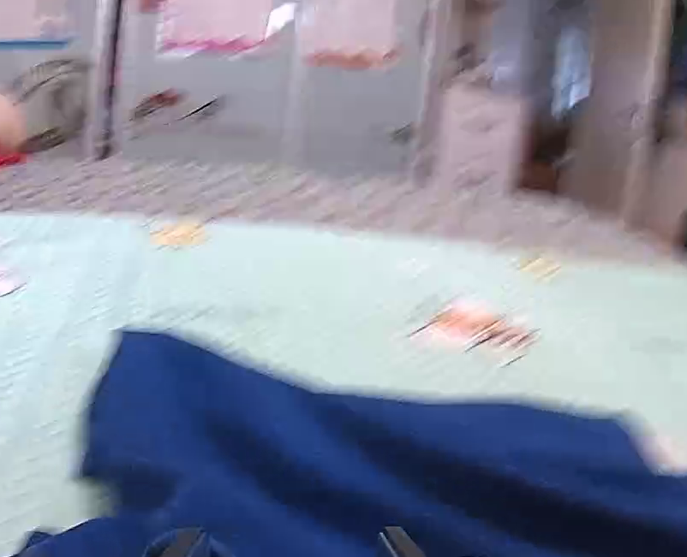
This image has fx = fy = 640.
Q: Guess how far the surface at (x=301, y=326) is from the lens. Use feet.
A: 2.0 feet
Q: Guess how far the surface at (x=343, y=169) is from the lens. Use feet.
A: 8.7 feet
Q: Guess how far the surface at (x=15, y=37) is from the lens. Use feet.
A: 7.2 feet
